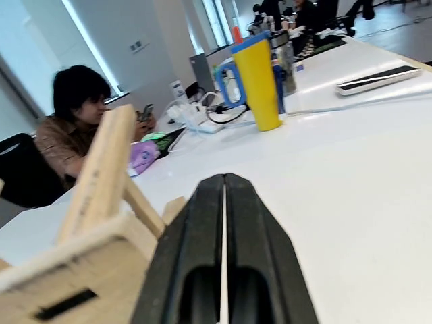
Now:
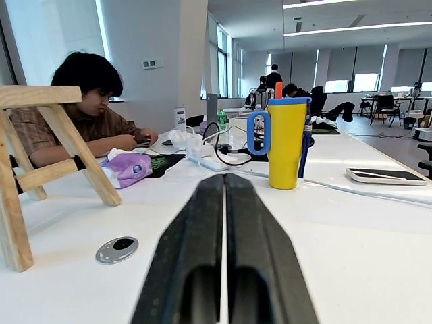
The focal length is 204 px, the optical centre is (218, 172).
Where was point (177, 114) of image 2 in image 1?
[174, 88]
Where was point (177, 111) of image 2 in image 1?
[173, 85]
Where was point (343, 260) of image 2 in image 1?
[308, 178]
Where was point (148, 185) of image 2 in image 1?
[160, 165]
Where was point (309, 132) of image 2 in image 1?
[278, 66]
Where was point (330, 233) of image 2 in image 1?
[303, 158]
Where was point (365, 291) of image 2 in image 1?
[319, 198]
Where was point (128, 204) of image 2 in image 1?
[145, 185]
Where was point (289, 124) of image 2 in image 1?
[253, 66]
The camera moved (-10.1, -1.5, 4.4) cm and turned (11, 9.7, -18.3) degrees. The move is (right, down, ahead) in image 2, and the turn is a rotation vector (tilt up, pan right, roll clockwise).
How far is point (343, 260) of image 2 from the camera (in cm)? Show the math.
In image 1: (308, 178)
Lens distortion: small
Without the rotation = (308, 178) rotated by (-11, -9.7, 18.3) degrees = (260, 238)
Disparity in x = 260 − 343 = -83 px
Pixels from centre = 260 − 218 = 42 px
Depth = (focal length × move right − pixels from centre × move ahead) / disparity = (204 × (-10.1) − 42 × 4.4) / (-83) = (-2060.4 − 184.8) / (-83) = -2245.2 / (-83) = 27.1 cm
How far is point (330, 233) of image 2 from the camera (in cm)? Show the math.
In image 1: (303, 158)
Lens distortion: small
Without the rotation = (303, 158) rotated by (-11, -9.7, 18.3) degrees = (260, 218)
Disparity in x = 260 − 330 = -70 px
Pixels from centre = 260 − 218 = 42 px
Depth = (focal length × move right − pixels from centre × move ahead) / disparity = (204 × (-10.1) − 42 × 4.4) / (-70) = (-2060.4 − 184.8) / (-70) = -2245.2 / (-70) = 32.1 cm
